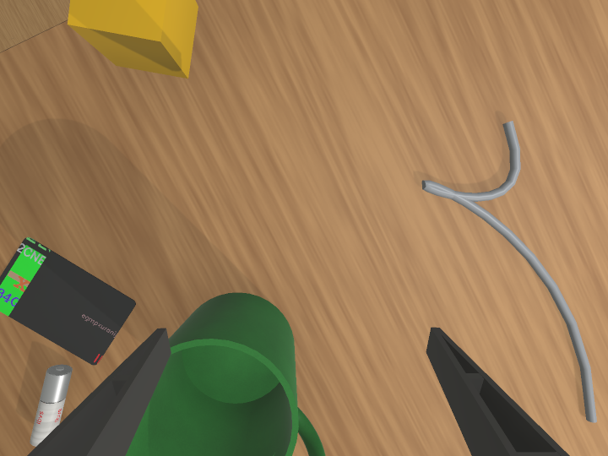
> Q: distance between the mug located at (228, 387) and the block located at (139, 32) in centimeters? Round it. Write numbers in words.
Twenty-three centimetres.
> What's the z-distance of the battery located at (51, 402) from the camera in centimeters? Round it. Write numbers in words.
Twenty-one centimetres.
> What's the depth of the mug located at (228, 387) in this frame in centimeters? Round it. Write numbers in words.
Twenty-three centimetres.
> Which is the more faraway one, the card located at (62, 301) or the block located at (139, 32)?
The card.
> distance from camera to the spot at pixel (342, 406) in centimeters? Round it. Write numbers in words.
Twenty-four centimetres.
